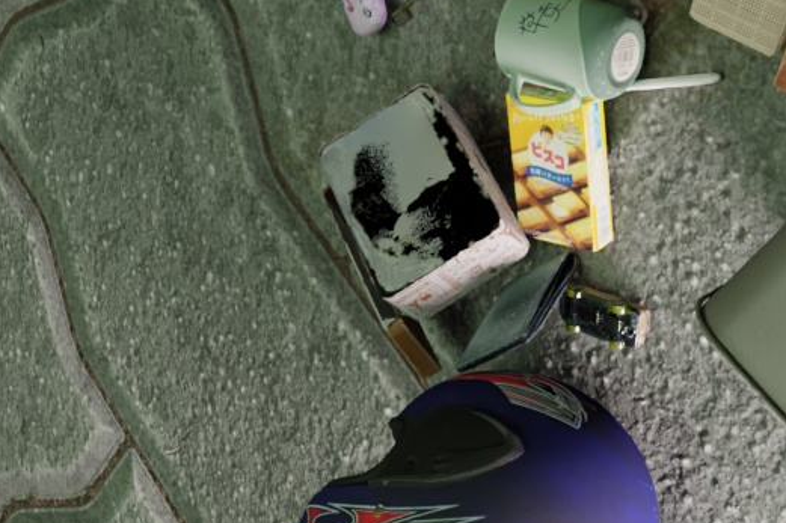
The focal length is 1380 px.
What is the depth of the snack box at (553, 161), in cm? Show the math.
Opposite edges: (568, 99), (578, 250)
Real span ≈ 13.4 cm
Span in pixels = √((578 − 568)² + (250 − 99)²) = 151 px
Distance from the camera = focal length × real span ÷ span in pixels = 1380 × 13.4 ÷ 151 = 122.5 cm
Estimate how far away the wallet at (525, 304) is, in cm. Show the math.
Opposite edges: (457, 370), (577, 255)
Real span ≈ 14.9 cm
Span in pixels = √((577 − 457)² + (370 − 255)²) = 166 px
Distance from the camera = focal length × real span ÷ span in pixels = 1380 × 14.9 ÷ 166 = 123.9 cm
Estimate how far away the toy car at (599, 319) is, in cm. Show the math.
Opposite edges: (559, 300), (647, 332)
Real span ≈ 8.3 cm
Span in pixels = √((647 − 559)² + (332 − 300)²) = 94 px
Distance from the camera = focal length × real span ÷ span in pixels = 1380 × 8.3 ÷ 94 = 121.9 cm
